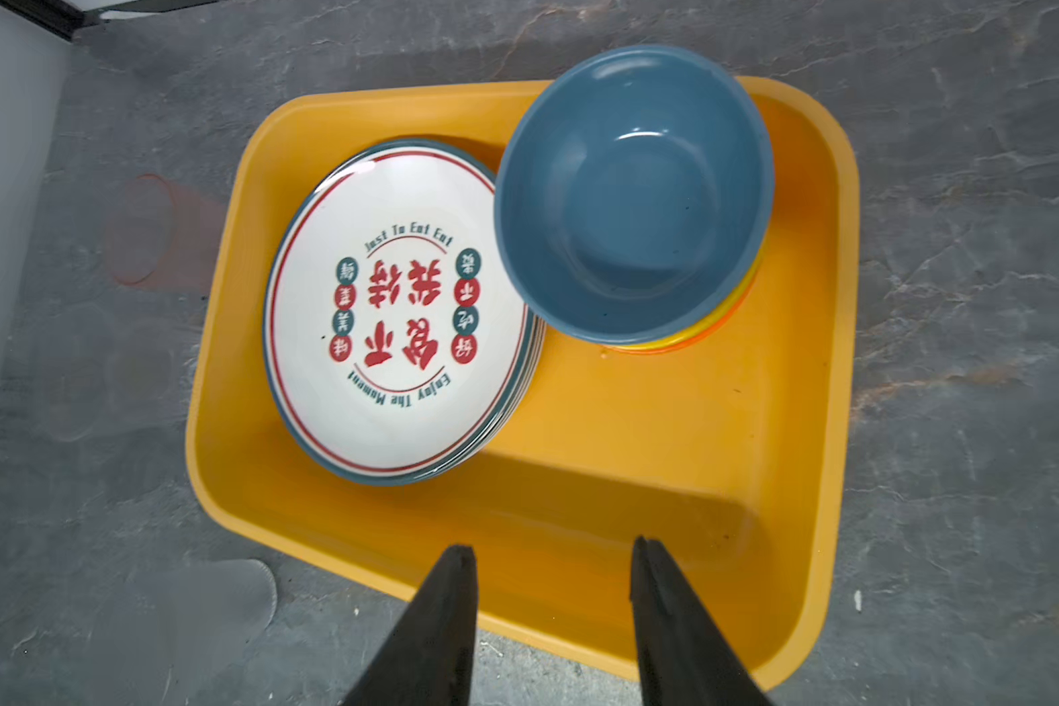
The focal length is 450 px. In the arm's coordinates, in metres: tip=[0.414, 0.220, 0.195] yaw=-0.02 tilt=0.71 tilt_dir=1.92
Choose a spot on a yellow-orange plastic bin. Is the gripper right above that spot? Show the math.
Yellow-orange plastic bin: at (688, 447)
Where the gripper would land: (638, 456)
Error right in the image ≈ 0.028 m
Error up in the image ≈ 0.006 m
Image right, in the arm's axes = (cos(yaw), sin(yaw)) = (cos(-0.02), sin(-0.02)) = (1.000, -0.020)
Image up, in the arm's axes = (-sin(yaw), cos(yaw)) = (0.020, 1.000)
Move = error right × image right + error up × image up = 0.028 × (1.000, -0.020) + 0.006 × (0.020, 1.000) = (0.028, 0.005) m
Target = tip + move = (0.414, 0.220) + (0.028, 0.005) = (0.442, 0.225) m
Distance to move = √(0.028² + 0.005²) = 0.028 m
Lined up (within 0.02 m)? 0.028 ≥ 0.02, so no
